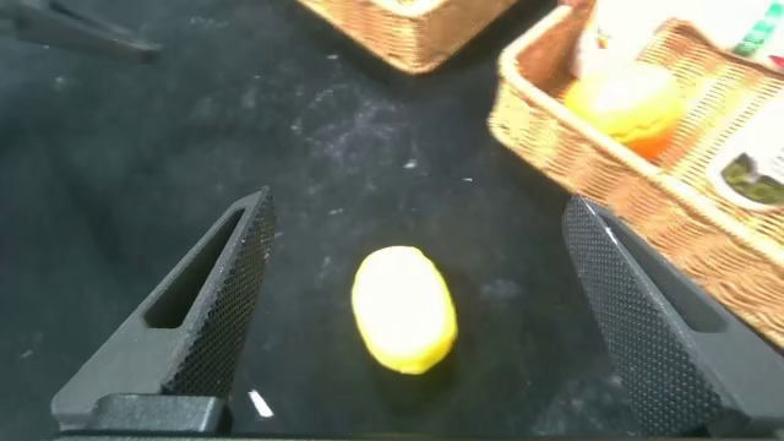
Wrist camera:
Width across the yellow oval lemon-like fruit at 401,299, please. Roughly is fine.
=> approximately 60 mm
